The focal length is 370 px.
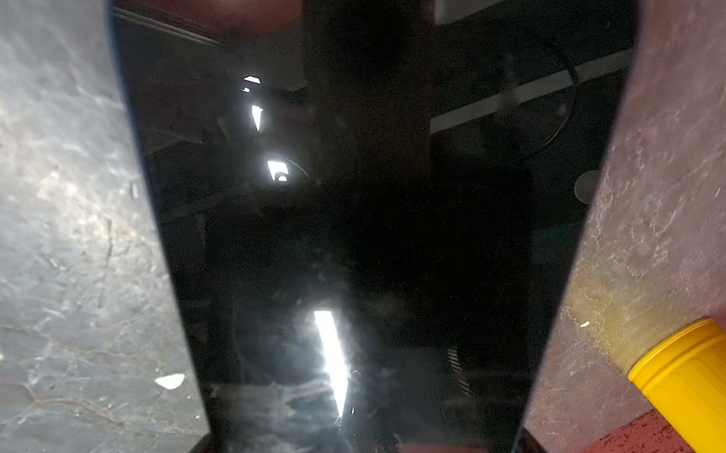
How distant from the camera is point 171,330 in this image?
0.113 m

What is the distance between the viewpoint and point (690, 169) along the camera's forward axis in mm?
169

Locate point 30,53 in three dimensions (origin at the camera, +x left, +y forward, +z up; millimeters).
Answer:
(57, 64, 28)

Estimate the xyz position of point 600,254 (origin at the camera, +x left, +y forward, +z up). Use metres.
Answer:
(-0.121, 0.187, -0.014)

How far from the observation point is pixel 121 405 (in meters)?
0.125

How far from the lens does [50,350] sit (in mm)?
101

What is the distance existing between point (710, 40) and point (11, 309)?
0.720 ft

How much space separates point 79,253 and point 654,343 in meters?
0.424

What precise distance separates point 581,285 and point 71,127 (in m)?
0.225

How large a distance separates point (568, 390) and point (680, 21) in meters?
0.302

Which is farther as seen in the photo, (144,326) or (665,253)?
(665,253)

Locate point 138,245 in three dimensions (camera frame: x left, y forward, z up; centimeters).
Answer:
(5.6, 9.2, -0.5)

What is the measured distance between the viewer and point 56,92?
6.8 centimetres

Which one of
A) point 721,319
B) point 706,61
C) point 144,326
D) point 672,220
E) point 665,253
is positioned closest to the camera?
point 144,326

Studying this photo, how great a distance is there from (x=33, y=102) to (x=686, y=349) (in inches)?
17.63

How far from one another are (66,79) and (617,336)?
343 millimetres

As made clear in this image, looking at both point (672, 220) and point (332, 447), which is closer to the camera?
point (332, 447)

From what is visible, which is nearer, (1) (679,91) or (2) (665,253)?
(1) (679,91)

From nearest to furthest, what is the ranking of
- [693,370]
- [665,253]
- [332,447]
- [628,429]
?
[332,447], [665,253], [693,370], [628,429]

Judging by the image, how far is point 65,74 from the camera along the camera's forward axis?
0.068 meters

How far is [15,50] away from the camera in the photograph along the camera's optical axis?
0.063 meters

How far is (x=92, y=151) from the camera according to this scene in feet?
0.251

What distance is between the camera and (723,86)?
141 millimetres
